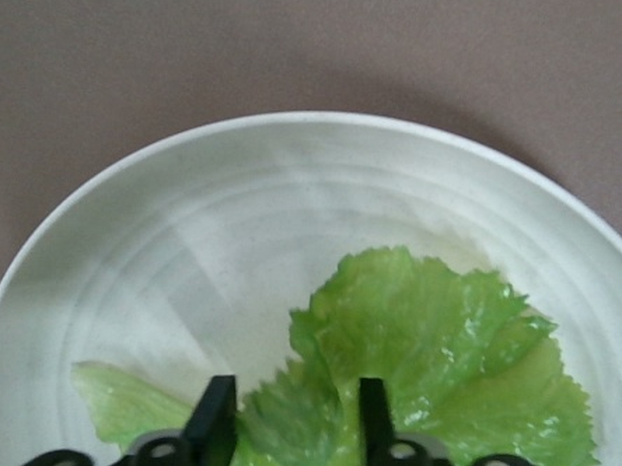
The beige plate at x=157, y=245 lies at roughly 6.8 in from the camera.
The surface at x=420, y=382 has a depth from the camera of 6.0 in.
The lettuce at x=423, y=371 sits 5.9 in from the camera.
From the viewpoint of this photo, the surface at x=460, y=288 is 5.9 in away.
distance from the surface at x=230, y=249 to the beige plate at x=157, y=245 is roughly 0.9 in
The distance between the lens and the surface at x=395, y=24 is 6.1 in.
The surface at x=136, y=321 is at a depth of 7.2 in.
